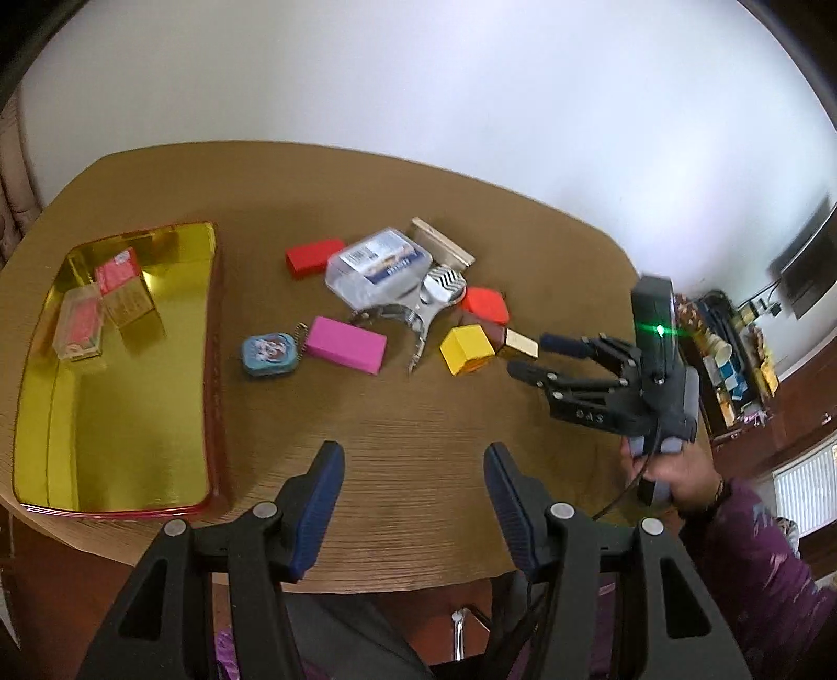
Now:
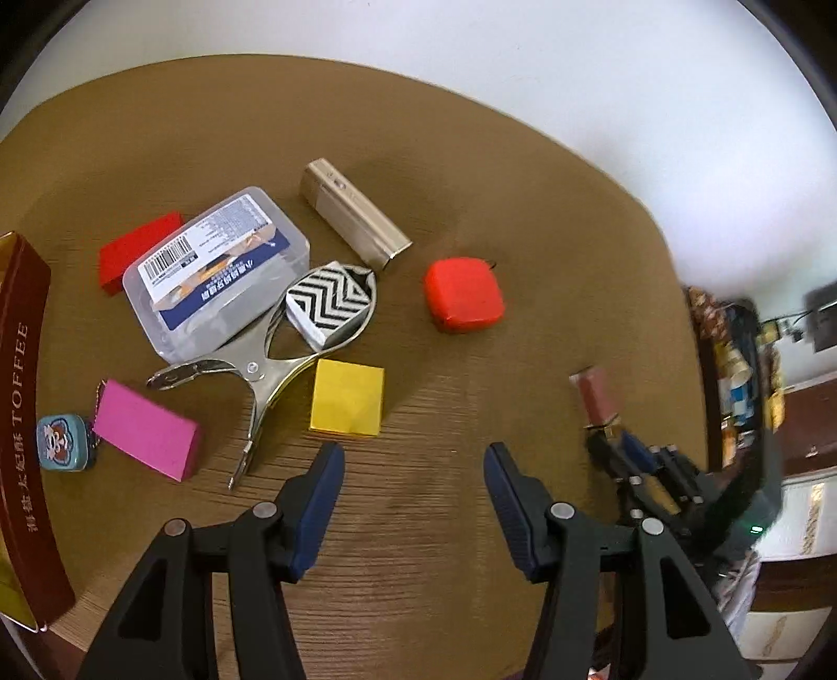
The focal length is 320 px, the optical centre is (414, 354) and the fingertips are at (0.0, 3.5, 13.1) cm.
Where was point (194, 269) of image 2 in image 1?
[378, 260]
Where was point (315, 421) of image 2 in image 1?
[444, 353]
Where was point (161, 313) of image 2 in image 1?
[366, 277]
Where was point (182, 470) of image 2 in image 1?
[378, 365]
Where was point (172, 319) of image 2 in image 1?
[374, 280]
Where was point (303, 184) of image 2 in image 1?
[408, 230]
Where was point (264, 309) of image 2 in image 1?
[416, 283]
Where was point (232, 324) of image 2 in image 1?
[404, 287]
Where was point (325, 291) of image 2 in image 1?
[444, 275]
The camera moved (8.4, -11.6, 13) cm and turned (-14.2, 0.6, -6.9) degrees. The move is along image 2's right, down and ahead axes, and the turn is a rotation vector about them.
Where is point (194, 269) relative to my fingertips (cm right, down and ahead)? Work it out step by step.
Match in image 1: (378, 260)
Lens distortion: too large to triangulate
Depth ≈ 12.3 cm
Right of the camera ≈ -10.6 cm
Down from the camera ≈ -4.1 cm
Offset = (right, down, depth) - fingertips = (-10.6, -4.1, 12.3) - (0.0, 3.5, 13.1) = (-10.6, -7.6, -0.8) cm
Would closing now pinch that exact spot? no
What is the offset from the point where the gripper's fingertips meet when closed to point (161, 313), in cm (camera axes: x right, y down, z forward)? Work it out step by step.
Match in image 1: (366, 277)
Lens distortion: too large to triangulate
Depth ≈ 11.4 cm
Right of the camera ≈ -11.9 cm
Down from the camera ≈ -2.0 cm
Offset = (right, down, depth) - fingertips = (-11.9, -2.0, 11.4) - (0.0, 3.5, 13.1) = (-11.9, -5.5, -1.7) cm
Would closing now pinch that exact spot? no
